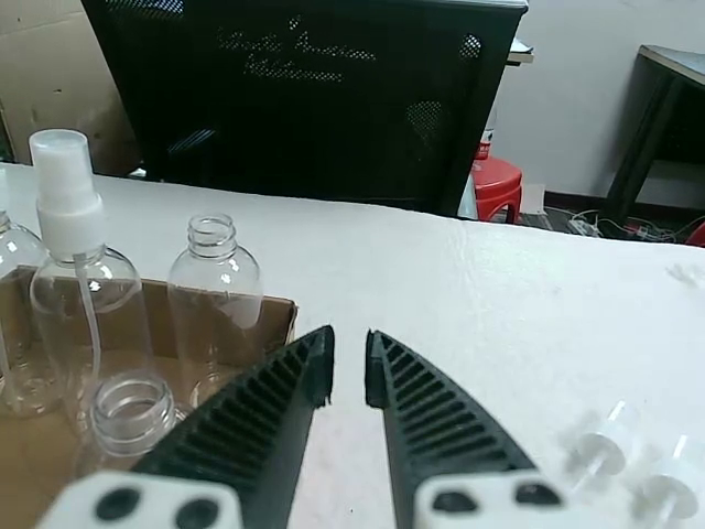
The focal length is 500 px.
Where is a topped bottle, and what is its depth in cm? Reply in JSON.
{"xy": [68, 276], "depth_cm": 20.8}
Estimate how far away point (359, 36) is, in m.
0.526
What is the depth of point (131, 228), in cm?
43.7
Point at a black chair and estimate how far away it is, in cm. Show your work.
Location: (321, 99)
Opposite edges: (125, 108), (490, 108)
Apparent size = 490 - 125 = 365 px
Actual size ≈ 45.7 cm
Depth = focal length × actual size / apparent size = 500 × 45.7 / 365 = 62.6 cm
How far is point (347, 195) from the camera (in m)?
0.681
